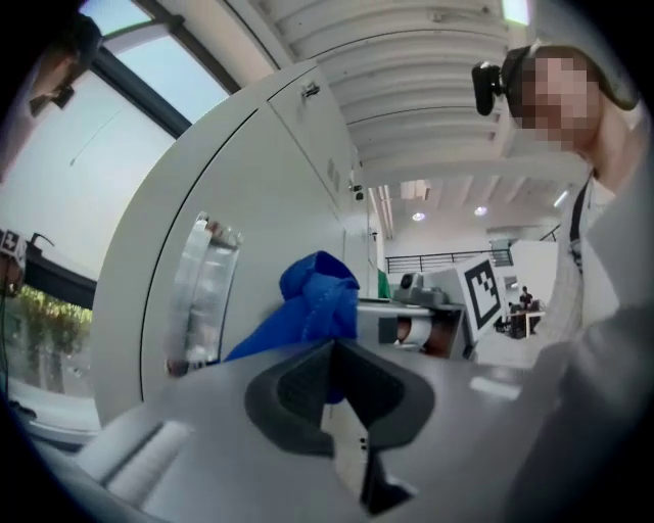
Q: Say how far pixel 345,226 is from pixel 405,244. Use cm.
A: 621.1 cm
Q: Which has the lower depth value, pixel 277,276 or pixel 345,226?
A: pixel 277,276
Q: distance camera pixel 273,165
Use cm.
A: 16.2 cm
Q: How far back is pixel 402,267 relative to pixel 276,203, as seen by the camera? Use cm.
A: 591.8 cm
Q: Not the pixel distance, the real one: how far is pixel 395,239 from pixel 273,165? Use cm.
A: 646.8 cm
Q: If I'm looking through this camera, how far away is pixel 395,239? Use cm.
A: 596.3 cm
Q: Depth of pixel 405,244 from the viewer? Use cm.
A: 581.7 cm
